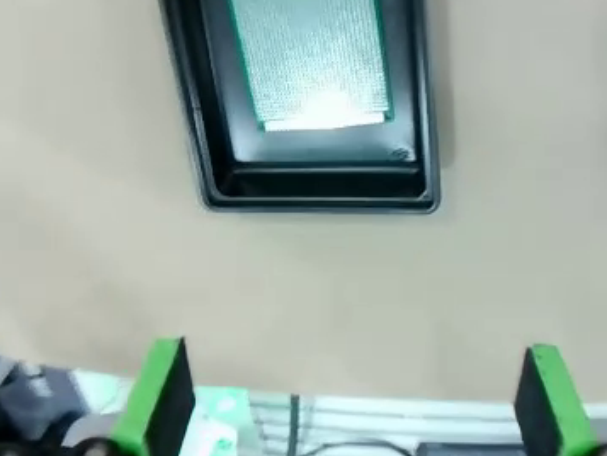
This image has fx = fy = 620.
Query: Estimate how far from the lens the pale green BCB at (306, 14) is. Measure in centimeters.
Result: Approx. 31.1 cm.
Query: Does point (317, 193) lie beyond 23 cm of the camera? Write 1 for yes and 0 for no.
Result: 1
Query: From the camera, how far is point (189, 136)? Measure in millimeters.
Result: Approx. 335 mm.
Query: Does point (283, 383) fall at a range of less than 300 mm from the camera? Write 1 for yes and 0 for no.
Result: 0
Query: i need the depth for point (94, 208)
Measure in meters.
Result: Approx. 0.416 m.
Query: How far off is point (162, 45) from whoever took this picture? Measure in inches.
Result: Approx. 13.4 in.
